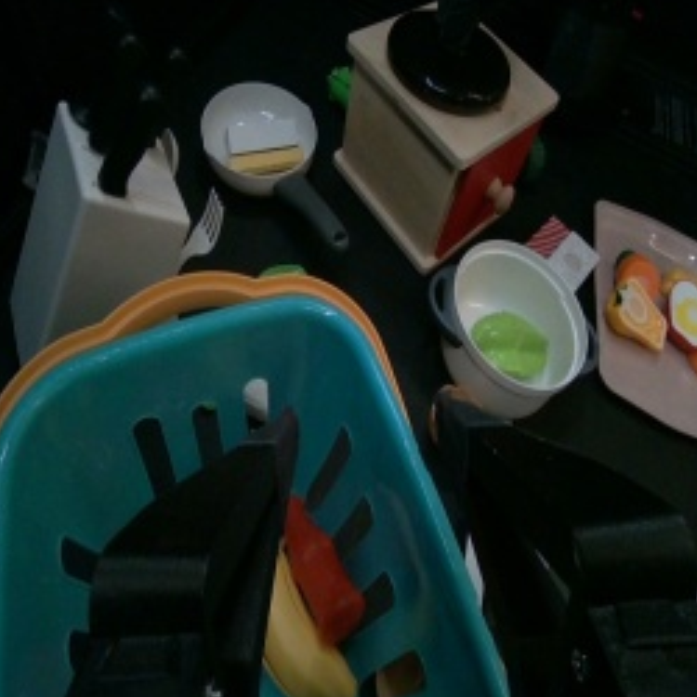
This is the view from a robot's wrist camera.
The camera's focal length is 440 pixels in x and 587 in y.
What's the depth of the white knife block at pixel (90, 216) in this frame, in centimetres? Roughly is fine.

~25 cm.

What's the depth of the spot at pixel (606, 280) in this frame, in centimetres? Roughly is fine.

~44 cm.

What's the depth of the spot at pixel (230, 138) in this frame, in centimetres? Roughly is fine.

~43 cm.

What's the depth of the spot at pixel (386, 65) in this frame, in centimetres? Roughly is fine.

~38 cm.

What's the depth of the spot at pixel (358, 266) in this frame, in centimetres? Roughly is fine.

~41 cm.

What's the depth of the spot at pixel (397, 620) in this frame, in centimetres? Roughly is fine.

~22 cm.

